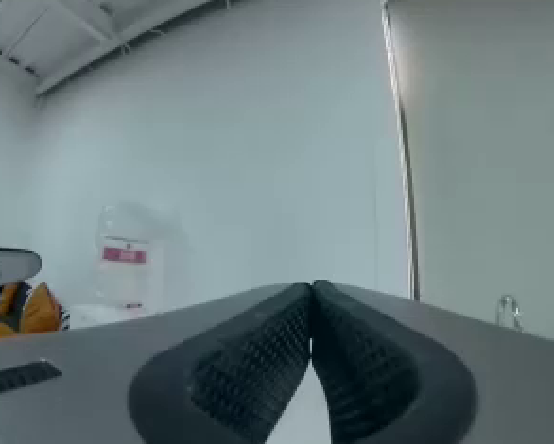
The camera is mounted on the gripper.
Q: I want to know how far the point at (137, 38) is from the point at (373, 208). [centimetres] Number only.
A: 255.9
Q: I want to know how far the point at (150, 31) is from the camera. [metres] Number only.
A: 2.020
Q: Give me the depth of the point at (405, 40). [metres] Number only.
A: 1.219
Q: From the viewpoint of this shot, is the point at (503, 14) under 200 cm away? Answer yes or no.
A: Yes
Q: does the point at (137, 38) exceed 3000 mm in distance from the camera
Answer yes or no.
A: No
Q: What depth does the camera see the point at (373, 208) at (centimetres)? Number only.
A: 101.4
